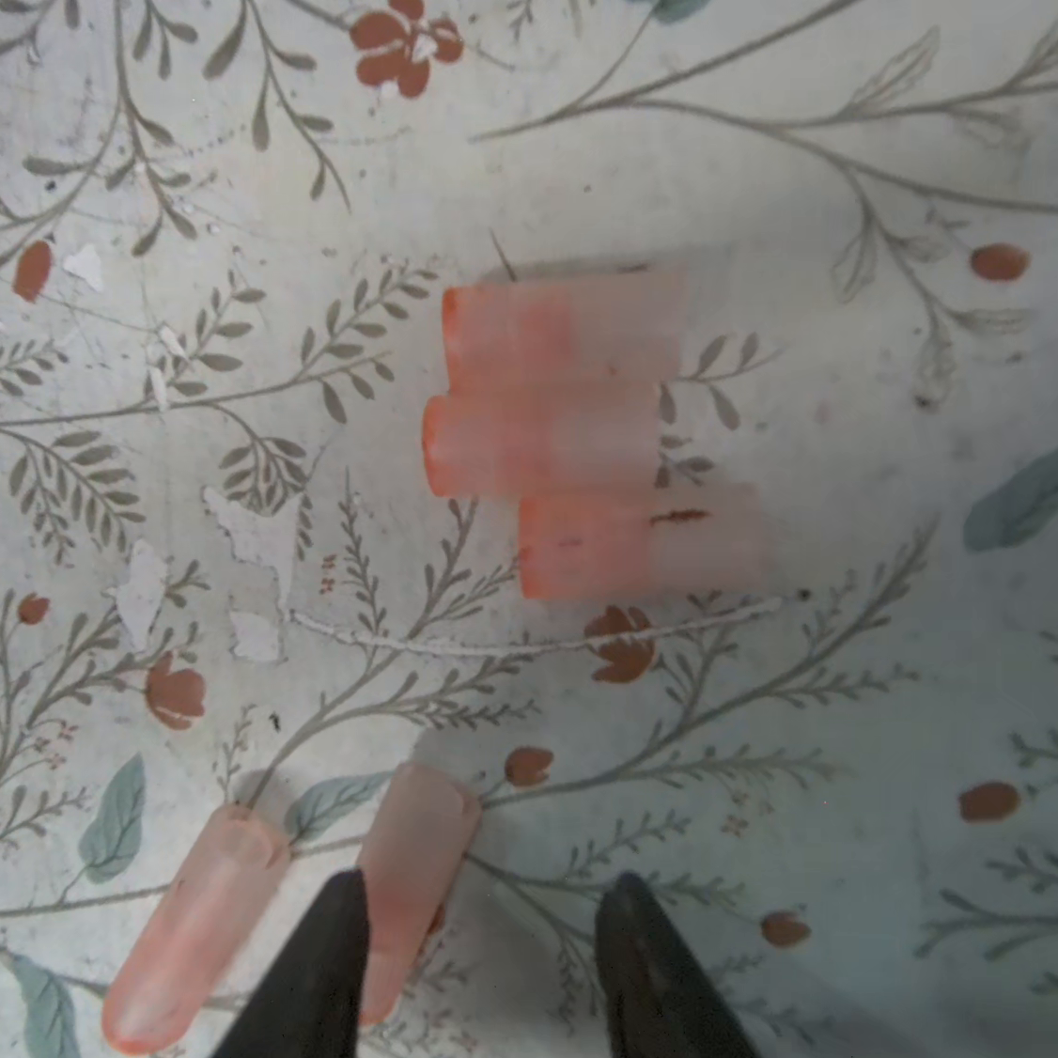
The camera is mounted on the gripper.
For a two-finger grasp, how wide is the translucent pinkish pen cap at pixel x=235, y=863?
1.5 centimetres

